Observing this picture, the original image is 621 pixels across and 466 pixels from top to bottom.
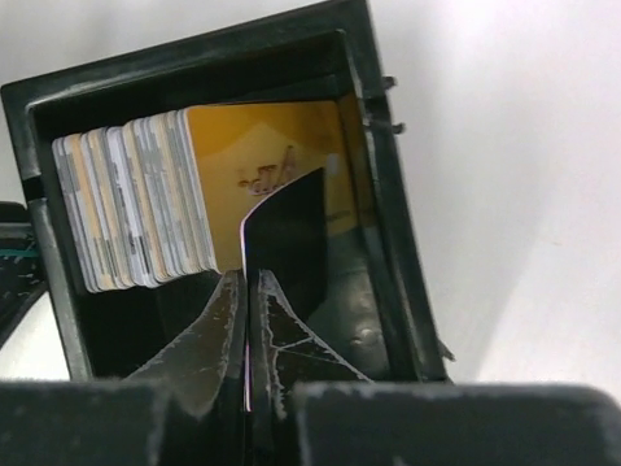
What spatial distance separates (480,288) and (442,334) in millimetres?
26

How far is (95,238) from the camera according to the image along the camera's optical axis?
0.582 ft

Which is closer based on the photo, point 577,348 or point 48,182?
point 48,182

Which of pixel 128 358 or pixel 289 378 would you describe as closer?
pixel 289 378

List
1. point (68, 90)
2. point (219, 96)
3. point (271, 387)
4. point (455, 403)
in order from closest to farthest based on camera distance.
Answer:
1. point (455, 403)
2. point (271, 387)
3. point (68, 90)
4. point (219, 96)

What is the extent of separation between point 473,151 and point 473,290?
0.061 m

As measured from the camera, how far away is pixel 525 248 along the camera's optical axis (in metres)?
0.253

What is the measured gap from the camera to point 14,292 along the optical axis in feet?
0.571

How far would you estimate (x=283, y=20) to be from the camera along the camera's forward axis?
0.550 ft

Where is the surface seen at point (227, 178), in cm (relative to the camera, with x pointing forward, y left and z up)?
(17.7, 2.7, 1.7)

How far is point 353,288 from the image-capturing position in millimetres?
242

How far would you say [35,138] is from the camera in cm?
17.0

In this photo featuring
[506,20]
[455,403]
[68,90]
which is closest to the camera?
[455,403]

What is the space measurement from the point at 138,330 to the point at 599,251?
0.645ft

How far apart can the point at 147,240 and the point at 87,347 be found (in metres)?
0.041

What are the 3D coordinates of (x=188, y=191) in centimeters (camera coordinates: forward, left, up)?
(17.3, 3.8, 1.3)

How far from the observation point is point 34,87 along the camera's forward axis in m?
0.168

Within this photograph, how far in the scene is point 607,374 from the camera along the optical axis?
26.1 cm

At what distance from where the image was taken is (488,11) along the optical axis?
240mm

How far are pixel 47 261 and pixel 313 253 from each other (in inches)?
3.69

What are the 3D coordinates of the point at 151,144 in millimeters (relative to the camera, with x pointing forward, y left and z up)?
(172, 50, 28)

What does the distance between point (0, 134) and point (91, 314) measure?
0.120 metres

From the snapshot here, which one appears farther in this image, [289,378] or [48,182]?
[48,182]
